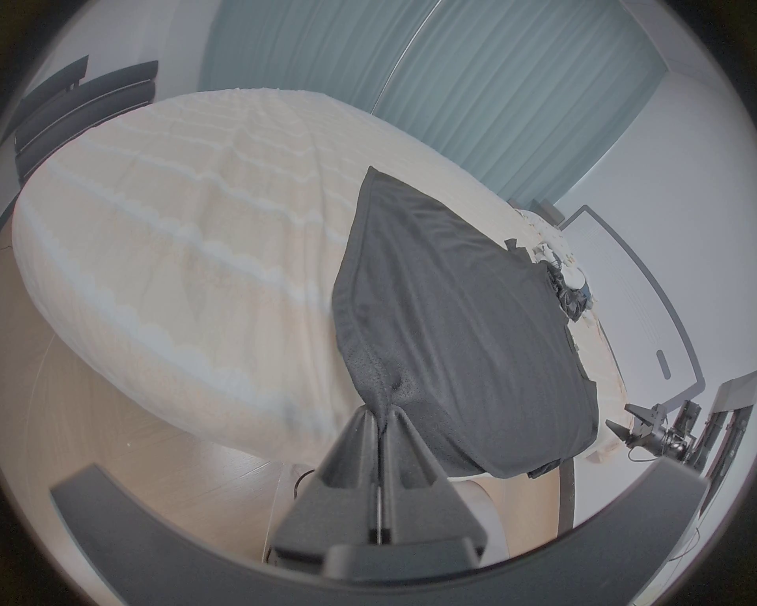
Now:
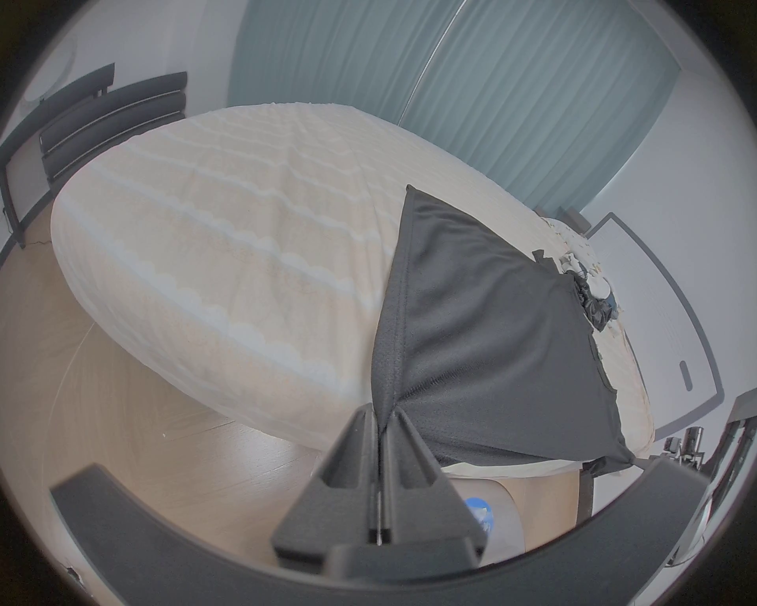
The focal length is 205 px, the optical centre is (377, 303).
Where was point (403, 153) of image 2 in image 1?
[370, 138]
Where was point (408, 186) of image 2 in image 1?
[369, 168]
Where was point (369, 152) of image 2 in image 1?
[330, 134]
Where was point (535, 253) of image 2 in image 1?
[507, 242]
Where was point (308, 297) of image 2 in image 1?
[226, 291]
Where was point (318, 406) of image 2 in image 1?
[236, 422]
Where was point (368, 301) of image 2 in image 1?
[299, 294]
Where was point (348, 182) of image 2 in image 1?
[299, 163]
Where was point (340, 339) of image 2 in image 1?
[259, 341]
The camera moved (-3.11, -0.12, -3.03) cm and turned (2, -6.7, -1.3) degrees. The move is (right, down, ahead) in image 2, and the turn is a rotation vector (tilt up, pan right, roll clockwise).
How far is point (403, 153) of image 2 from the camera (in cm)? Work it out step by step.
Same point in image 1: (370, 138)
Lens distortion: too large to triangulate
Depth ≈ 54.2 cm
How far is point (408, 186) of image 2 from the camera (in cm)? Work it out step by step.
Same point in image 1: (369, 168)
Lens distortion: too large to triangulate
Depth ≈ 35.6 cm
